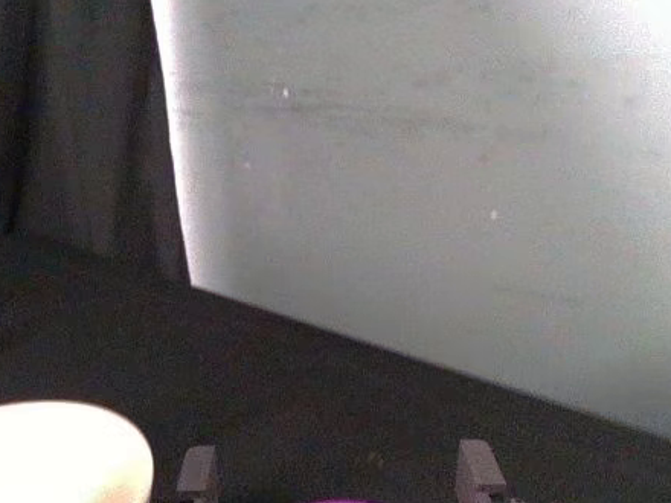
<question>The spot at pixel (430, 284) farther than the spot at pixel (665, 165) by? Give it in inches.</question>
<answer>7.8 inches</answer>
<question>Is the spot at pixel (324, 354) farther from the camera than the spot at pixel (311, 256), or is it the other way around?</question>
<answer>the spot at pixel (311, 256)</answer>
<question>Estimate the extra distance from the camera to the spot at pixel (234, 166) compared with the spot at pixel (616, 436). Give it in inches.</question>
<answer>23.3 inches</answer>
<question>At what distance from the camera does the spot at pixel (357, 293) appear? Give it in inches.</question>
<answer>35.0 inches</answer>
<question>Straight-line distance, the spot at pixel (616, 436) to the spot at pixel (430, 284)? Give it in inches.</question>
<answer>17.1 inches</answer>
